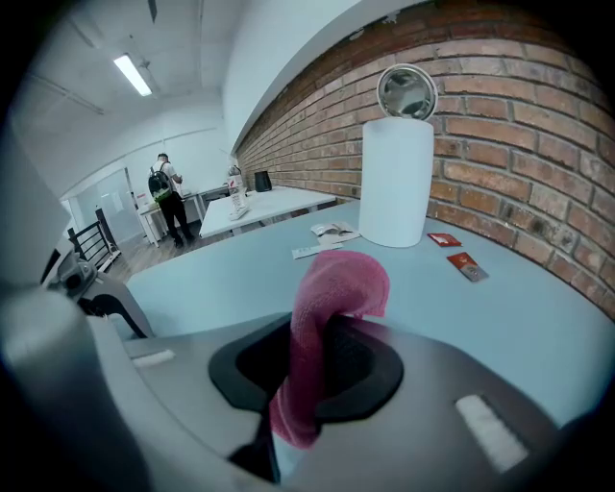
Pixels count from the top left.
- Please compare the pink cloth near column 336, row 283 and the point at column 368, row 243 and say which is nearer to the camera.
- the pink cloth near column 336, row 283
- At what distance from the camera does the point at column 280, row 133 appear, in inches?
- 37.1 in
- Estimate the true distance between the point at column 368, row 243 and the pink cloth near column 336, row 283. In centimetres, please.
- 20.4 cm
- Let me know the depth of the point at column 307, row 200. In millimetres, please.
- 669 mm
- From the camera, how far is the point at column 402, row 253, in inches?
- 9.1 in
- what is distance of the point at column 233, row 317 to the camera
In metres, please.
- 0.149 m
